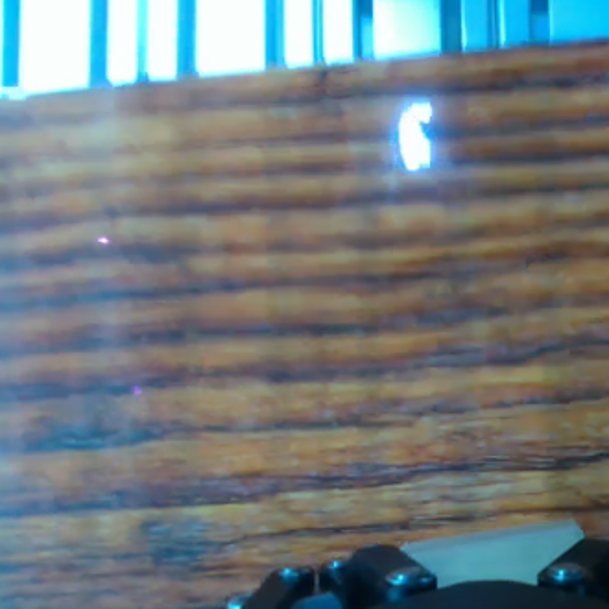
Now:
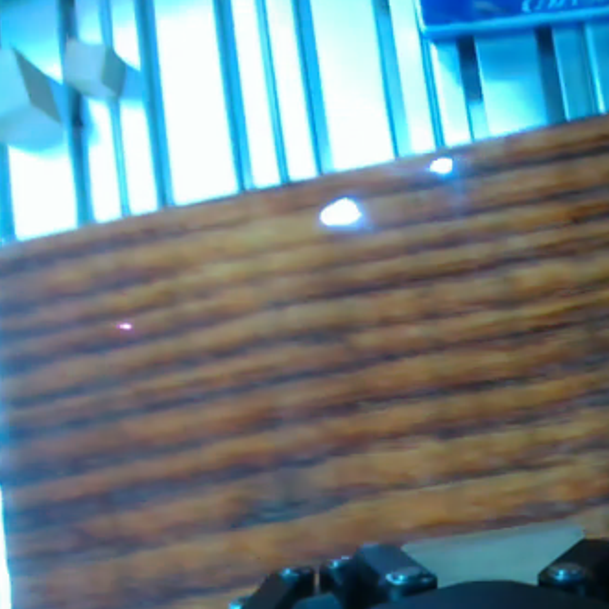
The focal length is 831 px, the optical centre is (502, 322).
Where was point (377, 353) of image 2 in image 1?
[219, 279]
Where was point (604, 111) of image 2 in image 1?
[504, 45]
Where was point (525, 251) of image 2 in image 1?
[395, 189]
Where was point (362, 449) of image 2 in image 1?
[189, 381]
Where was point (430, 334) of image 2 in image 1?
[280, 266]
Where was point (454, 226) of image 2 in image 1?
[322, 151]
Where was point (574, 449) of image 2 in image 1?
[418, 409]
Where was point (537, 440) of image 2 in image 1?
[380, 394]
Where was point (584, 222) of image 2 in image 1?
[464, 165]
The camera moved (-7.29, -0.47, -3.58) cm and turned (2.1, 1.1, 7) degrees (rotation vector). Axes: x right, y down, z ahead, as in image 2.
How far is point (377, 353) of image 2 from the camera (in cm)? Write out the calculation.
In image 1: (219, 279)
Lens distortion: small
Without the rotation = (219, 279) rotated by (-2.1, -1.1, -7) degrees = (200, 345)
Disparity in x = 200 - 377 = -177 px
Pixels from centre = 200 - 502 = -302 px
Depth = (focal length * move right - pixels from centre * move ahead) / disparity = (831 * (-7.29) - (-302) * (-3.58)) / (-177) = (-6057.99 - 1081.16) / (-177) = -7139.15 / (-177) = 40.3 cm
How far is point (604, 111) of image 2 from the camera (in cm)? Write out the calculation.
In image 1: (504, 45)
Lens distortion: small
Without the rotation = (504, 45) rotated by (-2.1, -1.1, -7) degrees = (457, 81)
Disparity in x = 457 - 604 = -147 px
Pixels from centre = 457 - 502 = -45 px
Depth = (focal length * move right - pixels from centre * move ahead) / disparity = (831 * (-7.29) - (-45) * (-3.58)) / (-147) = (-6057.99 - 161.1) / (-147) = -6219.09 / (-147) = 42.3 cm
